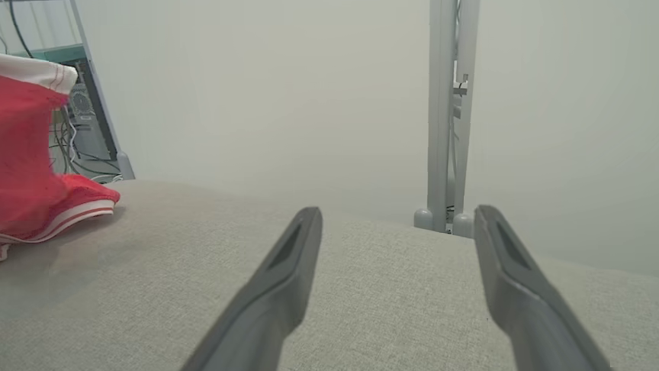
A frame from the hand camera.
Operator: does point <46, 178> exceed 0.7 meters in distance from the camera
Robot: No
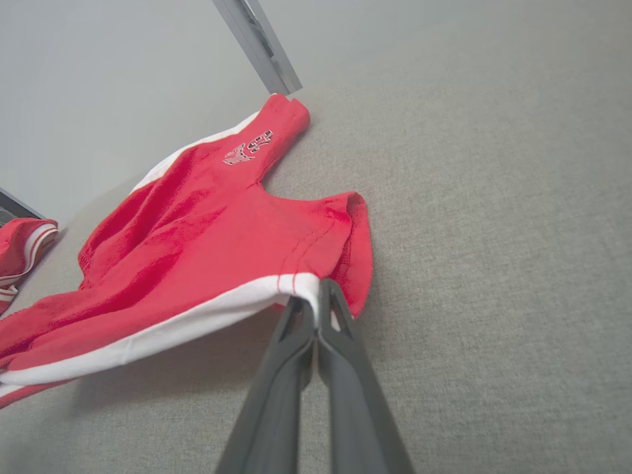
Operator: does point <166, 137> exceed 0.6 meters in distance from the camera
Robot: Yes
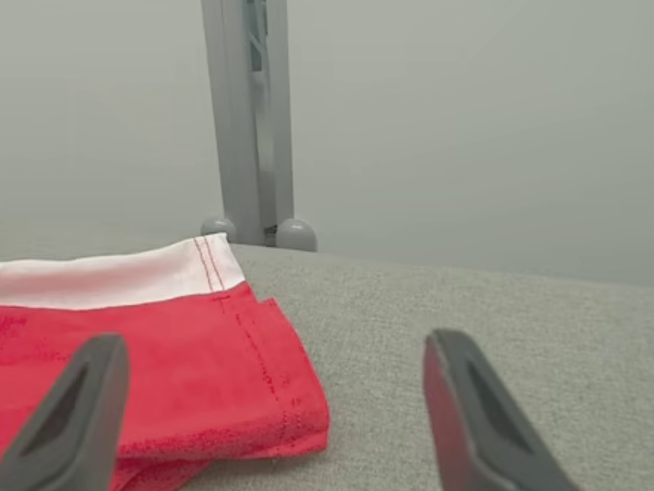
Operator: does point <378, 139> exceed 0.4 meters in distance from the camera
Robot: Yes
